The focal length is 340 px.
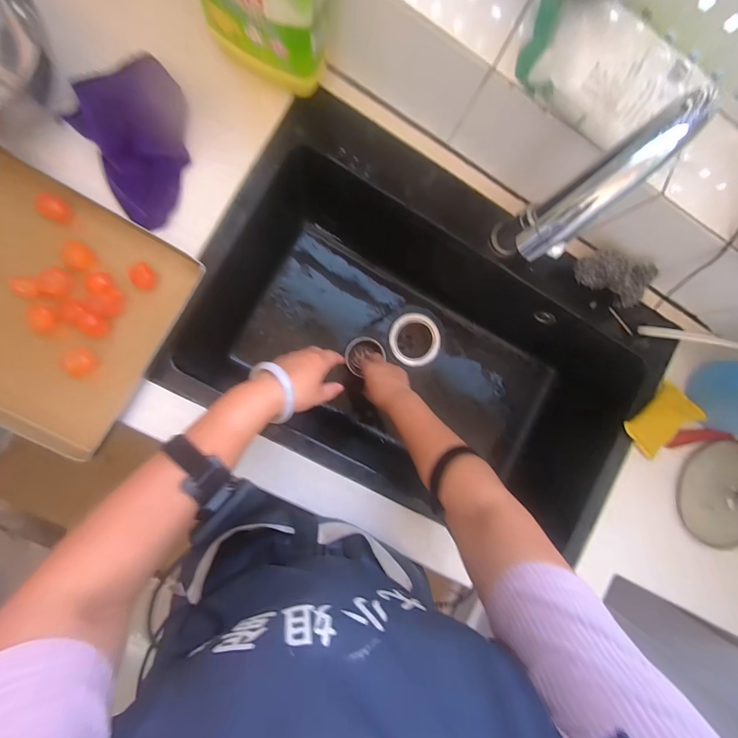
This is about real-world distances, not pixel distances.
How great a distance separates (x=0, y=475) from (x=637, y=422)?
73.86 inches

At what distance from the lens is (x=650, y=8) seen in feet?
1.286

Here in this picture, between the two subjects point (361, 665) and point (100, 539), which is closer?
point (361, 665)

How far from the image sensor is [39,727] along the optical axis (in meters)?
0.166

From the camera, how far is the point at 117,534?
9.85 inches

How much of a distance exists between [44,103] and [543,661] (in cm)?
72.7

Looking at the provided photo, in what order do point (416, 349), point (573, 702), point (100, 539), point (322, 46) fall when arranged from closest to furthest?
point (573, 702) → point (100, 539) → point (322, 46) → point (416, 349)

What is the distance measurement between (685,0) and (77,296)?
77.6 cm

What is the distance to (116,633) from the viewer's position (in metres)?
0.242

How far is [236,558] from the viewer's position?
416 mm

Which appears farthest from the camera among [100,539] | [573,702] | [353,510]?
[353,510]

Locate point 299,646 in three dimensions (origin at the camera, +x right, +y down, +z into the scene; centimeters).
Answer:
(-4.5, 18.2, 22.0)

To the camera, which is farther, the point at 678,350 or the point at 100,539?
the point at 678,350

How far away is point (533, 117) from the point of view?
0.412 m

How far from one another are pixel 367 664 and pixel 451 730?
0.056 meters

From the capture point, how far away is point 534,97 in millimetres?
396

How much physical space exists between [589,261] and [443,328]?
11.36 inches

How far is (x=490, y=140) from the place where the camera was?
0.463 m

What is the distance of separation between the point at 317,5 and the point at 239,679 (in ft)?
1.956

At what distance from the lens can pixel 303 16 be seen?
13.99 inches

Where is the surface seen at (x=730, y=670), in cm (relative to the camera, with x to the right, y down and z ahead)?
(62.9, 52.3, 58.9)

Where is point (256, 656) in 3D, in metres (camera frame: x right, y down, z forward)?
(-0.073, 0.186, 0.218)

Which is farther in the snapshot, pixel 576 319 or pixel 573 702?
pixel 576 319
